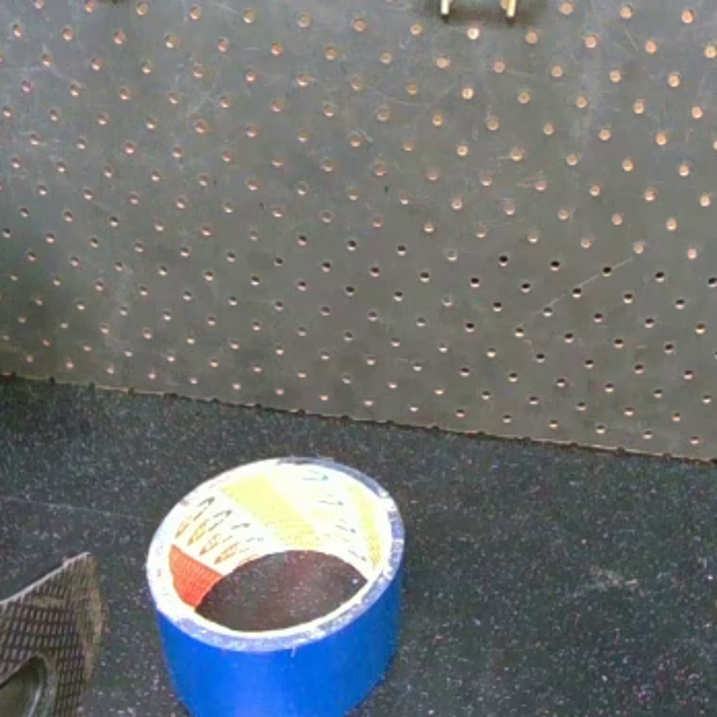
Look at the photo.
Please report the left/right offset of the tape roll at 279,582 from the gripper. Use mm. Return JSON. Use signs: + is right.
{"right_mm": -60}
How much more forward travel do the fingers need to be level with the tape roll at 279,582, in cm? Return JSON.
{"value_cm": 13}
